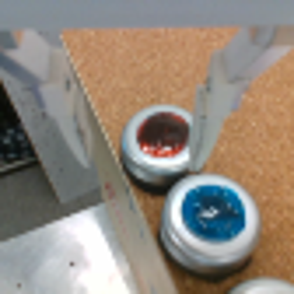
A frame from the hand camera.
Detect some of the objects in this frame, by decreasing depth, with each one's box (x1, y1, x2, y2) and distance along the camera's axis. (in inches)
black keyboard: [0, 91, 35, 172], 78.5 in
silver metal plate: [0, 203, 133, 294], 28.9 in
blue silver round container: [122, 105, 192, 186], 10.8 in
blue silver round container: [161, 175, 259, 276], 9.3 in

